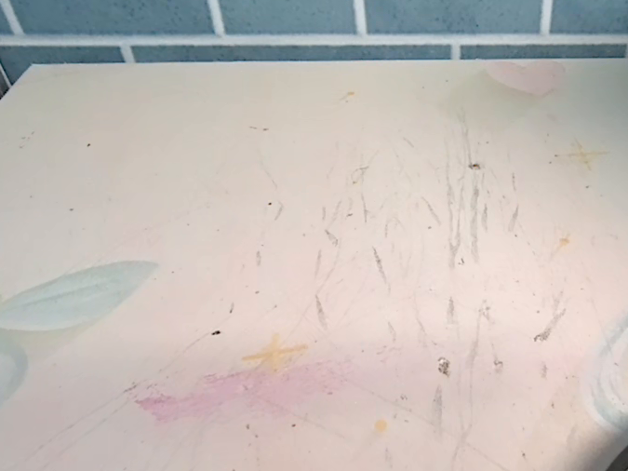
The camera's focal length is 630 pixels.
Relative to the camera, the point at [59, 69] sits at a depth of 0.47 meters.
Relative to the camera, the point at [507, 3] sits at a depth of 0.42 meters.
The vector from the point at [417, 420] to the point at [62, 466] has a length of 0.12 meters.
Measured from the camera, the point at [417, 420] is 0.21 meters away.
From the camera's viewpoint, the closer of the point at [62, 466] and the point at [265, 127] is the point at [62, 466].
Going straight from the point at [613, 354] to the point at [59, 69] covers 0.39 meters.
